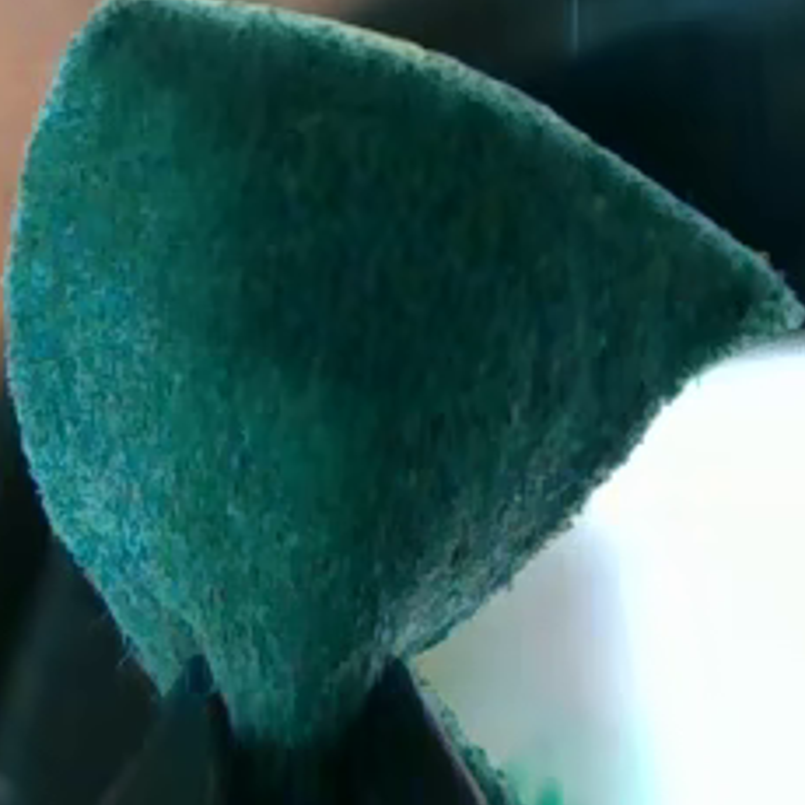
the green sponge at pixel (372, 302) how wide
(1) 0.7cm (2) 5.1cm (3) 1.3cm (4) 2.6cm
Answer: (2)
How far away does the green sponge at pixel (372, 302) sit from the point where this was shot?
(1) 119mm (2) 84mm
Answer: (2)
